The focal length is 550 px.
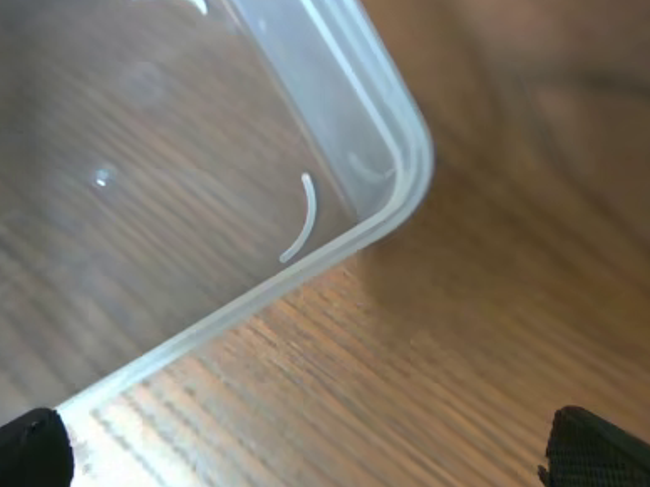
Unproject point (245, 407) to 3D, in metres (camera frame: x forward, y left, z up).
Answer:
(0.221, 0.033, -0.068)

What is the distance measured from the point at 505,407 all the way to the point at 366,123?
13.1 cm

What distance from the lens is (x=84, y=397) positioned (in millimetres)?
222

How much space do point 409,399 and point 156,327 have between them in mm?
109

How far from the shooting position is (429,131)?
0.779 feet

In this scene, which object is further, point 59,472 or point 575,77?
point 575,77

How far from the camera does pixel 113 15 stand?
0.245 m

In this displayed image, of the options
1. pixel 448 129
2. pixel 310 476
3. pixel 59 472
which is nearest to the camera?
pixel 59 472

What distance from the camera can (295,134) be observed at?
9.33 inches

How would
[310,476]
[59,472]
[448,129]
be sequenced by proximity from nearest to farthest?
[59,472] → [310,476] → [448,129]

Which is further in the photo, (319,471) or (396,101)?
(396,101)

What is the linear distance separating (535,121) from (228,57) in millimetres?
136

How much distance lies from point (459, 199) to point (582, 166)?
2.11 inches

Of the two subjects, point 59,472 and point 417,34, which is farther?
point 417,34

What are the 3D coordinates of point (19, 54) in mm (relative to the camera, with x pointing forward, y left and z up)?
(243, 141, 87)

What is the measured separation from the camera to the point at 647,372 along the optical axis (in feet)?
0.729

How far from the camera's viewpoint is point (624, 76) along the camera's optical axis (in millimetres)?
240

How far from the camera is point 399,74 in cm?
24.1

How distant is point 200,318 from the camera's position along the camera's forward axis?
0.226 m

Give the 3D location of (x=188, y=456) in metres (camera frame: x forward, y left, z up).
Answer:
(0.218, 0.056, -0.087)

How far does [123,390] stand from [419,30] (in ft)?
0.662

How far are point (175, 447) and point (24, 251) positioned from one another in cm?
10.7

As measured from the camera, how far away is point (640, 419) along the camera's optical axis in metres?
0.220
